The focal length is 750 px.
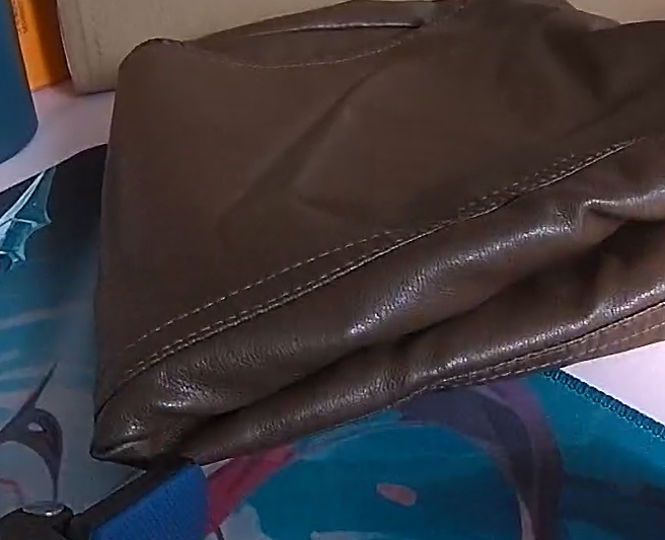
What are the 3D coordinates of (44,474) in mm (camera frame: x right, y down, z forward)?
(-71, 48, 170)

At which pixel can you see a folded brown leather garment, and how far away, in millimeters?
(473,207), 170 millimeters

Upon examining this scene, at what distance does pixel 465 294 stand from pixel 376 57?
0.170 meters

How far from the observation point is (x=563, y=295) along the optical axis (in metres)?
0.173

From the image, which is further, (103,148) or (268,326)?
(103,148)

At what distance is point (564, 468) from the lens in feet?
0.509

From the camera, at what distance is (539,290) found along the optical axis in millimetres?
174

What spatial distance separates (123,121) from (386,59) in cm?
10.9

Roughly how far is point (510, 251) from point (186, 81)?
6.22 inches

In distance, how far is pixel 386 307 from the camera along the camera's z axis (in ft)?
0.520

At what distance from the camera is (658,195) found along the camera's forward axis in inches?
6.58

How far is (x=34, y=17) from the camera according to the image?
0.372m

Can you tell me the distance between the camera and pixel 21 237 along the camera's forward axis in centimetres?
26.2

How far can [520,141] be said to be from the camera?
0.743 feet

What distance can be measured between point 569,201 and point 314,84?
0.145 metres

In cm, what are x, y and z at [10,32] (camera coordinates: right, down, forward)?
(-15.0, -10.6, 31.2)

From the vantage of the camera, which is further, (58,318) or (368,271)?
(58,318)
